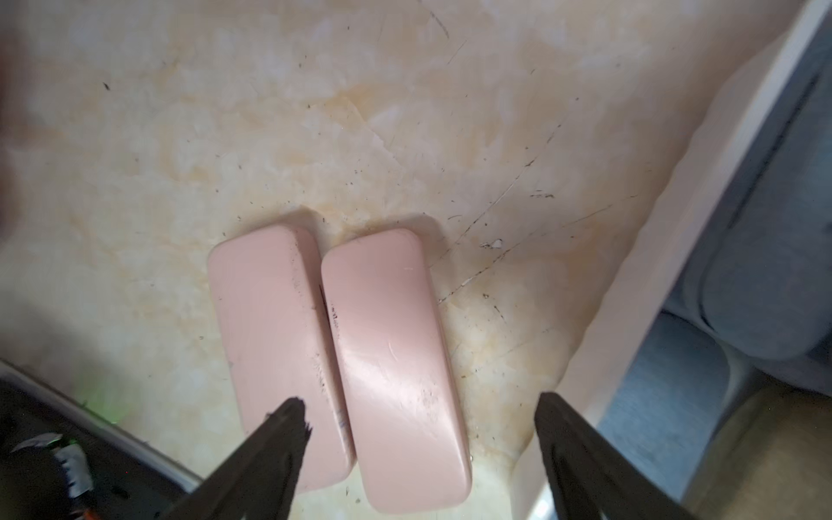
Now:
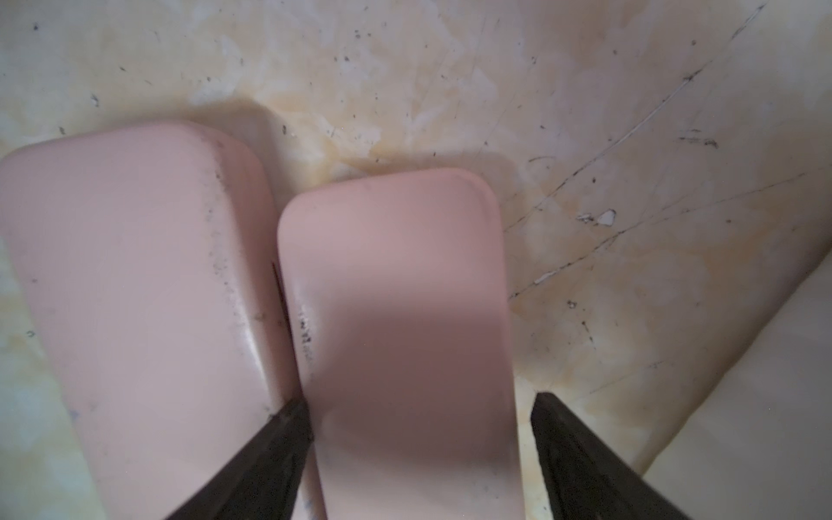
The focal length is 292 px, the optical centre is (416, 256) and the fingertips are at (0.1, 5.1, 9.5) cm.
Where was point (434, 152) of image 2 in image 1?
[397, 221]
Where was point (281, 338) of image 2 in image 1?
[323, 318]
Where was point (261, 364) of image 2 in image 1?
[315, 331]
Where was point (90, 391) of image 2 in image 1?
[240, 350]
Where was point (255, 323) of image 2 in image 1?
[311, 310]
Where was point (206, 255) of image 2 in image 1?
[291, 280]
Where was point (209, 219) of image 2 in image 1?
[292, 264]
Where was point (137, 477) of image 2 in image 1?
[257, 399]
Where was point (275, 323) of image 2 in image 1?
[321, 310]
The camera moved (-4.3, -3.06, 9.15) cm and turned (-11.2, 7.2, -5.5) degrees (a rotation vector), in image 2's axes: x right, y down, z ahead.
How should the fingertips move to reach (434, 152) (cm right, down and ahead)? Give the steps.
In image 1: (397, 221)
Lens distortion: small
Without the rotation = (397, 221) rotated by (11.2, -7.2, 5.5) degrees = (364, 156)
Parallax in x = 364 - 434 = -70 px
Pixels from centre = 364 - 416 = -52 px
Depth = (focal length * move right - pixels from centre * move ahead) / parallax = (292 * (-4.3) - (-52) * 9.15) / (-70) = (-1255.6 - (-475.8)) / (-70) = -779.8 / (-70) = 11.1 cm
Right of the camera ~ 0.7 cm
Down from the camera ~ -3.7 cm
From the fingertips = (right, down, depth) - fingertips = (0.7, -3.7, 11.1) - (0.1, 5.1, 9.5) = (0.6, -8.8, 1.6) cm
Would closing now pinch that exact spot? no
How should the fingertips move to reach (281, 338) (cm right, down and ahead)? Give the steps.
In image 1: (323, 318)
Lens distortion: small
Without the rotation = (323, 318) rotated by (11.2, -7.2, 5.5) degrees = (280, 250)
Parallax in y = 250 - 338 = -88 px
Pixels from centre = 250 - 256 = -6 px
Depth = (focal length * move down - pixels from centre * move ahead) / parallax = (292 * (-3.06) - (-6) * 9.15) / (-88) = (-893.52 - (-54.9)) / (-88) = -838.62 / (-88) = 9.5 cm
Right of the camera ~ -4.4 cm
Down from the camera ~ 2.5 cm
From the fingertips = (right, down, depth) - fingertips = (-4.4, 2.5, 9.5) - (0.1, 5.1, 9.5) = (-4.5, -2.6, 0.0) cm
Would closing now pinch that exact spot? no
